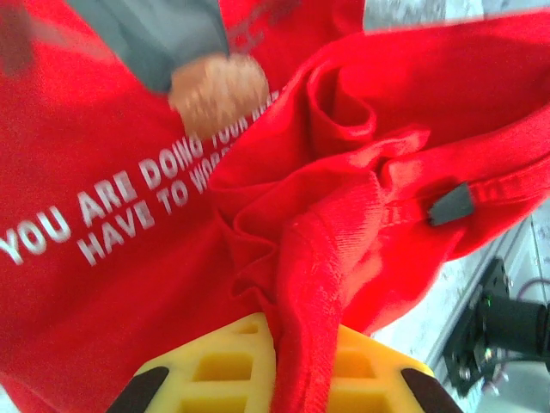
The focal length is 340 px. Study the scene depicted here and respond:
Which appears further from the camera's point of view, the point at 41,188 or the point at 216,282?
the point at 216,282

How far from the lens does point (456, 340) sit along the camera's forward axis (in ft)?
1.197

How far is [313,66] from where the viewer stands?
115mm

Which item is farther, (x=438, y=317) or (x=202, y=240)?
(x=438, y=317)

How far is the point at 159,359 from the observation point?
0.067 metres

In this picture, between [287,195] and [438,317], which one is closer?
[287,195]

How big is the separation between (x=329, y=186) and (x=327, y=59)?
49 millimetres

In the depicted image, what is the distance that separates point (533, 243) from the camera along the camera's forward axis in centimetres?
62.2

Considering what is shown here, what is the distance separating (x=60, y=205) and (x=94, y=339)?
0.052 meters

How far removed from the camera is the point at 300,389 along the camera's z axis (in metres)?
0.056

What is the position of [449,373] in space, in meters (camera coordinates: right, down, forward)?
(0.185, 0.182, 0.364)

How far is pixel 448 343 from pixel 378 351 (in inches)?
14.07

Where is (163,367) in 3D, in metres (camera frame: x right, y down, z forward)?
(-0.022, 0.031, 0.064)

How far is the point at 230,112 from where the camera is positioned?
15.9 cm

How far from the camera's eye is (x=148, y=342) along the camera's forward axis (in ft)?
0.441

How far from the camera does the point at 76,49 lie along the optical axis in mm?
126

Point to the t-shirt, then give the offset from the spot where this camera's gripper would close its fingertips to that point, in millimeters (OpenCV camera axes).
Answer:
(112, 292), offset (-67, -1, 38)

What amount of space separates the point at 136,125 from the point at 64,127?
2.5 cm
